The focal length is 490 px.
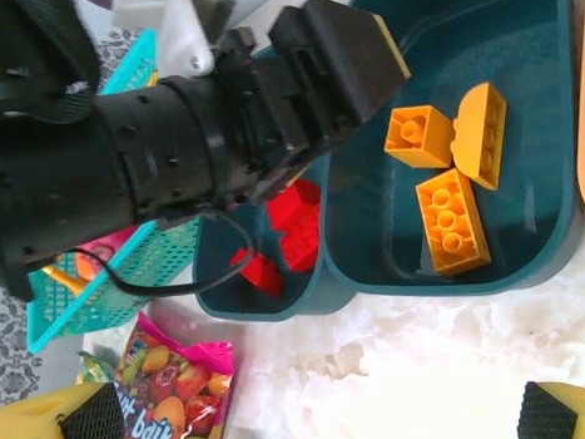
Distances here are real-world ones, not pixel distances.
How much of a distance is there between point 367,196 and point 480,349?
0.440ft

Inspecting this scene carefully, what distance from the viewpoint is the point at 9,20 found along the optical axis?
0.151 meters

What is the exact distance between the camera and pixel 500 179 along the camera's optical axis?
324mm

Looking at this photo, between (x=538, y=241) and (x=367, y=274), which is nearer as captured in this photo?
(x=538, y=241)

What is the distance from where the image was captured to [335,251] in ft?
1.092

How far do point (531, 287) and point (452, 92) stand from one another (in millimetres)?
159

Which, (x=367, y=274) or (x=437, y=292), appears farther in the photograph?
(x=367, y=274)

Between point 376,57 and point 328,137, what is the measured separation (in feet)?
0.160

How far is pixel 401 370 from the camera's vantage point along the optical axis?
13.71 inches

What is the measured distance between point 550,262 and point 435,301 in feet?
0.388

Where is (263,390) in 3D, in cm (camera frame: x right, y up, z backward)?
(-2.6, -15.4, -44.6)

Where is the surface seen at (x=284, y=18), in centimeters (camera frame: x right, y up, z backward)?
(-0.3, 8.8, -21.5)

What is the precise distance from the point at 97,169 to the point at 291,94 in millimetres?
81

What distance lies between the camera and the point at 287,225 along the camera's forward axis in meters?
0.430

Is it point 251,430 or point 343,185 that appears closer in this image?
point 343,185

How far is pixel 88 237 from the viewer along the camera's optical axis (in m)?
0.188

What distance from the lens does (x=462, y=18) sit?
373mm

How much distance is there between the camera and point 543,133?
31.0 cm

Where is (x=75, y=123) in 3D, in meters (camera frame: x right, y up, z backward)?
(-0.078, 0.034, -0.181)

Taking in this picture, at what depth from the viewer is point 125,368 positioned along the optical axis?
0.561m

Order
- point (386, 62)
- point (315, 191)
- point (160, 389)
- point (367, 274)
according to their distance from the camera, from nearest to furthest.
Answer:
1. point (386, 62)
2. point (367, 274)
3. point (315, 191)
4. point (160, 389)

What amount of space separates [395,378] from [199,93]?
246 millimetres

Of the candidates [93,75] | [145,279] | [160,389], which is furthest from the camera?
[145,279]
